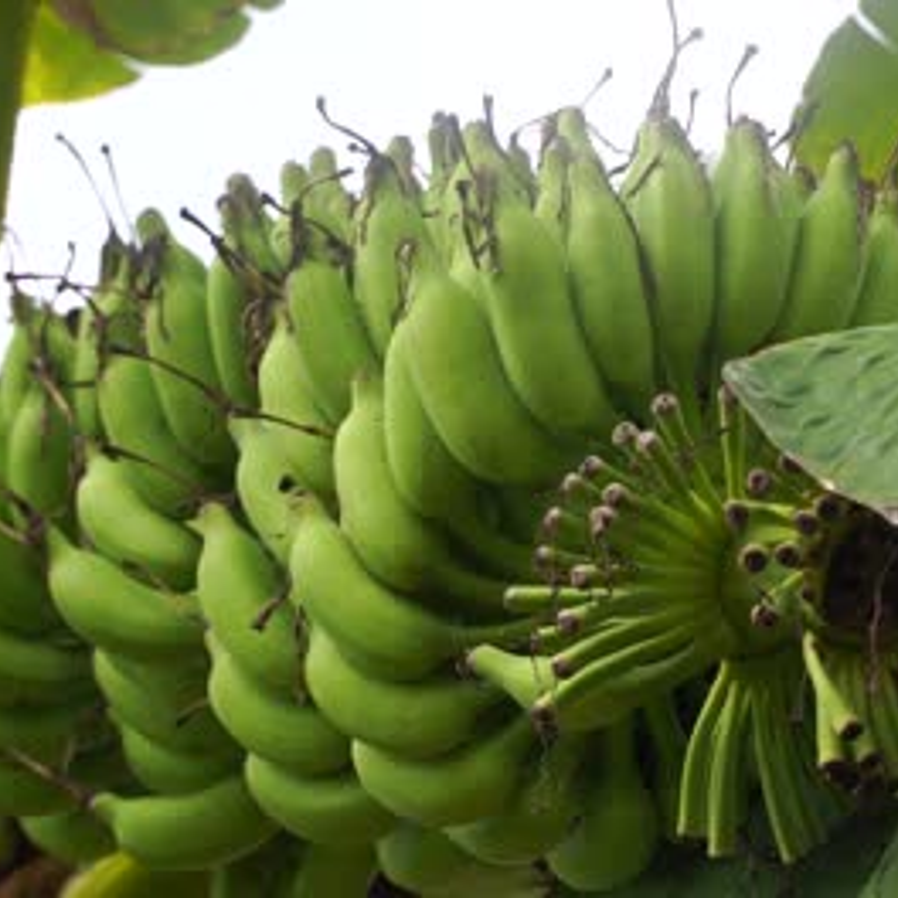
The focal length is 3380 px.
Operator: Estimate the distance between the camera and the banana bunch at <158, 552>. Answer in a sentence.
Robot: The distance between the lens and the banana bunch at <158, 552> is 5.1 feet.
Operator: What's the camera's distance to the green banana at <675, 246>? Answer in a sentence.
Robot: The camera is separated from the green banana at <675, 246> by 4.5 feet.
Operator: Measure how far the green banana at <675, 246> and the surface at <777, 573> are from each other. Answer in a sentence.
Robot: The green banana at <675, 246> and the surface at <777, 573> are 0.5 feet apart.
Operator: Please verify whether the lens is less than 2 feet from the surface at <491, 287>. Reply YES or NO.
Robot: NO
